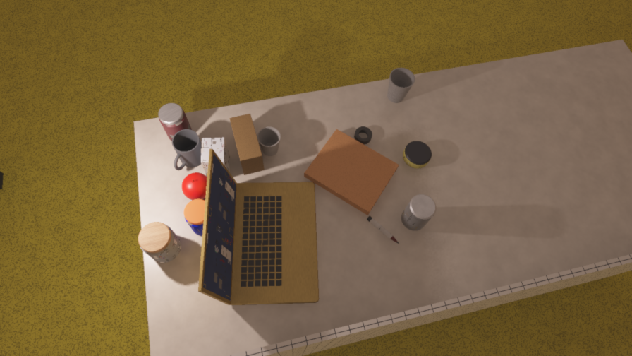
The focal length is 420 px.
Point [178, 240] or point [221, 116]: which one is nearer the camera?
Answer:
The nearer one is point [178, 240].
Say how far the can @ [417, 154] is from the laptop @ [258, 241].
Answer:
Looks like 55 centimeters.
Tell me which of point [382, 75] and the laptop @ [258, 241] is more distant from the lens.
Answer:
Probably point [382, 75].
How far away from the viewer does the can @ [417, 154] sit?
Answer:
It's 130 centimeters away.
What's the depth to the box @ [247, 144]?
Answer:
That's 121 centimeters.
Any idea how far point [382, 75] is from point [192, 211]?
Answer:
Roughly 150 centimeters.
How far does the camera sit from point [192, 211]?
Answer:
It's 111 centimeters away.
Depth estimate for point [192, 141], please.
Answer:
129 centimeters, roughly.
